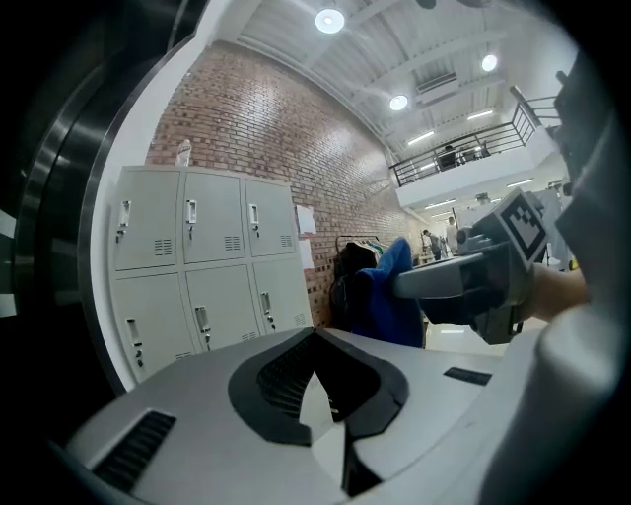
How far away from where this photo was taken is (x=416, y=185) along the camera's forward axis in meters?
4.26

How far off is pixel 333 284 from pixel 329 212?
92.6cm

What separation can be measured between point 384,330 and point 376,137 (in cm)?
674.2

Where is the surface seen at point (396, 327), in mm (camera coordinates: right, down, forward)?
(85, 80, 136)

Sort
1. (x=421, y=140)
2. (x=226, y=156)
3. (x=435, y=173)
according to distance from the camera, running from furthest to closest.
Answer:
(x=421, y=140) > (x=435, y=173) > (x=226, y=156)

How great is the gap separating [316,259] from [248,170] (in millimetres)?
1090

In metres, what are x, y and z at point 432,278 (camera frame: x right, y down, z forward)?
(0.108, 0.025, 0.118)

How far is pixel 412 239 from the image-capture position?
15.698ft

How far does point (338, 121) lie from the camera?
8.961 ft

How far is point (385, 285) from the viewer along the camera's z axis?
13.9 centimetres

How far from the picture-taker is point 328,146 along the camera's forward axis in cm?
217.9

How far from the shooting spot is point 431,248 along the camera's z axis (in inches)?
171.34

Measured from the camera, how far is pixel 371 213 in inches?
105.46

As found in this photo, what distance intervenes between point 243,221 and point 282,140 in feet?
4.77

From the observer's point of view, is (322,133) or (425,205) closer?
(322,133)

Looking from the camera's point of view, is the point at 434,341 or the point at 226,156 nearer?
the point at 226,156

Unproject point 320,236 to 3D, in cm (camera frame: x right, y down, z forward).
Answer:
(5.0, -17.5, 164.8)

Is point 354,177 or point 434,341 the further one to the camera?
point 354,177

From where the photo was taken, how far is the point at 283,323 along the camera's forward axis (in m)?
0.72

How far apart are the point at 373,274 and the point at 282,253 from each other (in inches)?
27.90

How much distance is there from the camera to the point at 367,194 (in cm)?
274.5

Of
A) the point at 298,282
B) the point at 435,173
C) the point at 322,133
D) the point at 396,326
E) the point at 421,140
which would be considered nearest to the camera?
the point at 396,326

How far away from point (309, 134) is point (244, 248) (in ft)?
7.02
